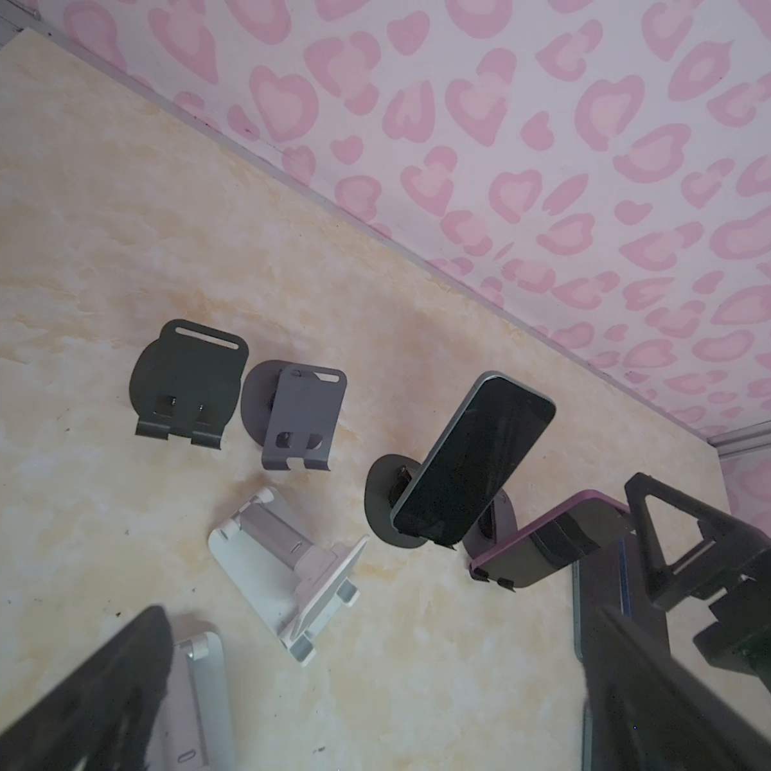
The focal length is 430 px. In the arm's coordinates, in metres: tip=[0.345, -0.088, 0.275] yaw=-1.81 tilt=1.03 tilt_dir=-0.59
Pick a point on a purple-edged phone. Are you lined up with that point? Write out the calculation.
Purple-edged phone: at (587, 523)
Where the gripper would land if lowered straight down: (180, 624)
Error right in the image: about 0.284 m
Error up in the image: about 0.066 m
Image right, in the arm's axes = (cos(yaw), sin(yaw)) = (cos(-1.81), sin(-1.81)) = (-0.237, -0.972)
Image up, in the arm's axes = (-sin(yaw), cos(yaw)) = (0.972, -0.237)
Move = error right * image right + error up * image up = 0.284 * (-0.237, -0.972) + 0.066 * (0.972, -0.237) = (-0.003, -0.292) m
New position = tip + move = (0.345, -0.088) + (-0.003, -0.292) = (0.342, -0.380) m
Length of the move = sqrt((-0.003)^2 + (-0.292)^2) = 0.292 m
Lined up (within 0.02 m)? 0.292 >= 0.02, so no
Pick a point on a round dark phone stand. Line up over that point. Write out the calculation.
Round dark phone stand: at (390, 475)
Where the gripper would land if lowered straight down: (180, 624)
Error right in the image: about 0.169 m
Error up in the image: about 0.119 m
Image right, in the arm's axes = (cos(yaw), sin(yaw)) = (cos(-1.81), sin(-1.81)) = (-0.237, -0.972)
Image up, in the arm's axes = (-sin(yaw), cos(yaw)) = (0.972, -0.237)
Move = error right * image right + error up * image up = 0.169 * (-0.237, -0.972) + 0.119 * (0.972, -0.237) = (0.076, -0.192) m
New position = tip + move = (0.345, -0.088) + (0.076, -0.192) = (0.421, -0.280) m
Length of the move = sqrt(0.076^2 + (-0.192)^2) = 0.206 m
Lined up already (within 0.02 m)? 0.206 >= 0.02, so no
